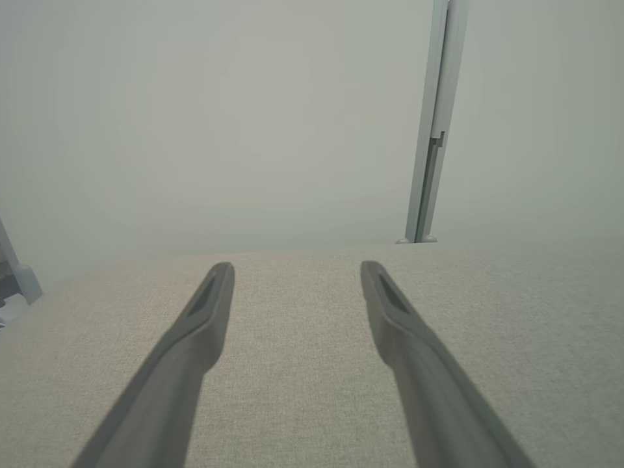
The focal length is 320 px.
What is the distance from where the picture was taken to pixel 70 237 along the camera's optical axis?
29.13 inches

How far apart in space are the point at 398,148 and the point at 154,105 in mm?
541

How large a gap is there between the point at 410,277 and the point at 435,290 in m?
0.040

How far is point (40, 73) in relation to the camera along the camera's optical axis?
1.973ft

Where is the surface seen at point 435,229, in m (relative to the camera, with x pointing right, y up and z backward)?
(0.329, 0.012, -0.857)

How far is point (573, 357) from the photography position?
0.926ft

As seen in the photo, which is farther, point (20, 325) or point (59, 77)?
point (59, 77)

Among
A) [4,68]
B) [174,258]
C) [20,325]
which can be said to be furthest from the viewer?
[4,68]

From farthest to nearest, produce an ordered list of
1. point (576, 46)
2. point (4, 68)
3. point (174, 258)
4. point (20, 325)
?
point (576, 46)
point (4, 68)
point (174, 258)
point (20, 325)

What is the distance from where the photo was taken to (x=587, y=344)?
0.297 metres

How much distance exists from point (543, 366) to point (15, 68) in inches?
37.53

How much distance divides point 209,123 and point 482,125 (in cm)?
61.9

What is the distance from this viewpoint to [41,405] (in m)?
0.245

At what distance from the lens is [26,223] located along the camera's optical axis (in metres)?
0.712

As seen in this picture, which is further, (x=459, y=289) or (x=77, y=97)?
(x=77, y=97)

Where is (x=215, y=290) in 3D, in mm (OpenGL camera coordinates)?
(-27, -16, -87)

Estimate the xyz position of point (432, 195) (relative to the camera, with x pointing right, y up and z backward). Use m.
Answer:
(0.304, 0.096, -0.816)

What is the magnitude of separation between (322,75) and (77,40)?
1.570 ft

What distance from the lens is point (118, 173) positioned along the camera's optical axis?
0.697 meters

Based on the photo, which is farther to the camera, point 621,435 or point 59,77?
point 59,77

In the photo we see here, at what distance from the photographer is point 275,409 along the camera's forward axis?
0.787 feet

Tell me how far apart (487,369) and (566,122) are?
2.532ft

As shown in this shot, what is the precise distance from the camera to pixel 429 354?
0.232ft
